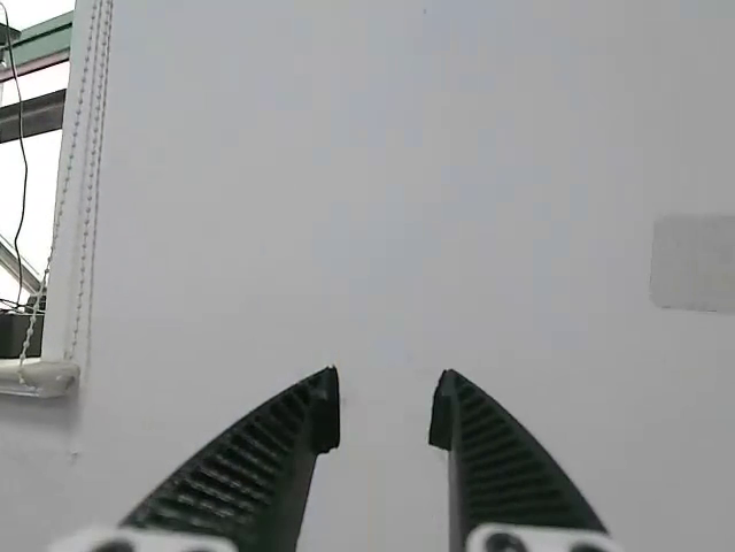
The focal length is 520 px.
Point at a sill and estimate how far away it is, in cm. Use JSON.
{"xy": [41, 378], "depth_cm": 49.3}
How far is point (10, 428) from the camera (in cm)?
55.5
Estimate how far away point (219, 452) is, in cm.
9.1
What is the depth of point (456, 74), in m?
0.376
